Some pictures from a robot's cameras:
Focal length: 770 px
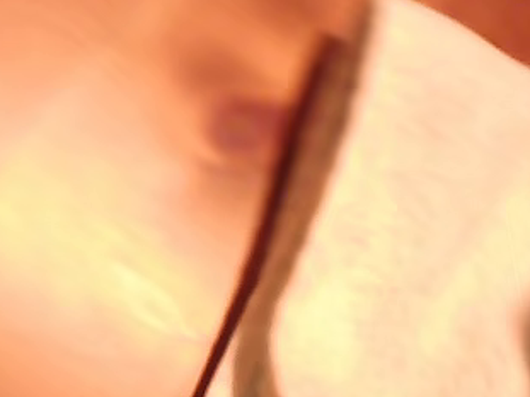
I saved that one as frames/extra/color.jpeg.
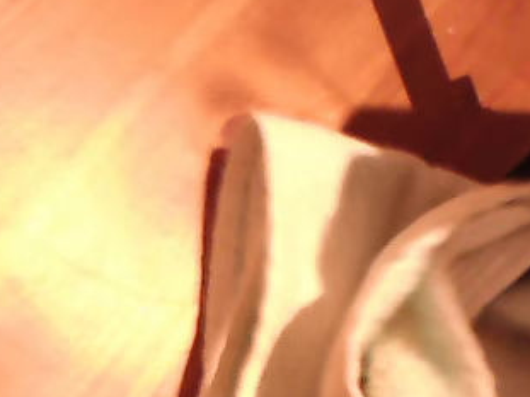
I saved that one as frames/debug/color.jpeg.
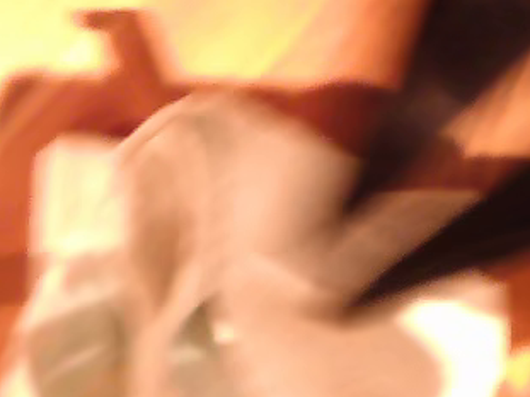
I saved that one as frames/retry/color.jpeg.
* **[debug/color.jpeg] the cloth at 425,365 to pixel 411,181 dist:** 0.058m
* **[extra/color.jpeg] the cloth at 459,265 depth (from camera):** 0.145m
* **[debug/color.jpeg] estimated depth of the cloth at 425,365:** 0.139m
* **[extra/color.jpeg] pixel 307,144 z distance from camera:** 0.142m
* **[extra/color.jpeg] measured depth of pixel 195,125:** 0.136m
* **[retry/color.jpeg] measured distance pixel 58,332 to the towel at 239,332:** 0.045m
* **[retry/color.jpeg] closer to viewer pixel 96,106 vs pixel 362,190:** Pixel 362,190
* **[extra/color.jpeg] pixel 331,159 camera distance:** 0.138m
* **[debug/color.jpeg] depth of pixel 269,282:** 0.158m
